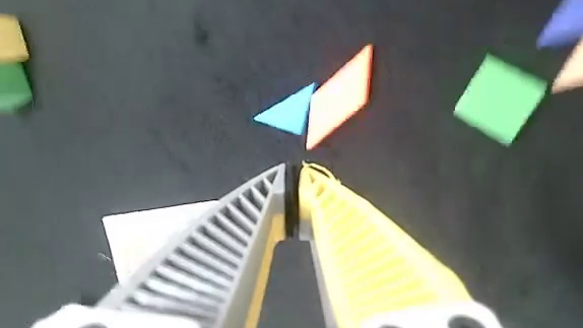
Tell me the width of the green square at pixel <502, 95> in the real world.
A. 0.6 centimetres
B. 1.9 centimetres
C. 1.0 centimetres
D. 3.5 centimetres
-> D
